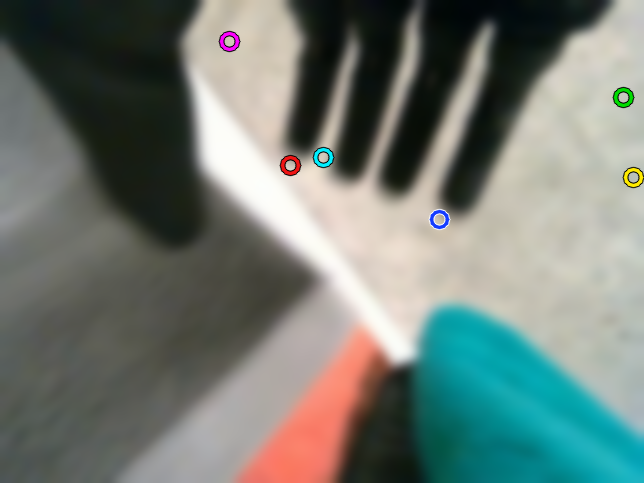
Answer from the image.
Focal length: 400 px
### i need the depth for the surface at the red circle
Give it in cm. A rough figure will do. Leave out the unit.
51

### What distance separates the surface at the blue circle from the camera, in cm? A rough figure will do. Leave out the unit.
48

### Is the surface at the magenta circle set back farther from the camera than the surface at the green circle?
yes

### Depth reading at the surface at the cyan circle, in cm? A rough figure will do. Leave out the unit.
50

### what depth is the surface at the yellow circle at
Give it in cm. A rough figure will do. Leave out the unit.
42

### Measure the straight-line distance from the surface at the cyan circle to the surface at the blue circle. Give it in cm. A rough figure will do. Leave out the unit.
16

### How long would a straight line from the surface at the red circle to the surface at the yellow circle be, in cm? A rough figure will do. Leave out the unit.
39

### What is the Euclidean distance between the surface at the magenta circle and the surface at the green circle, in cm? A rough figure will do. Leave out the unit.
45

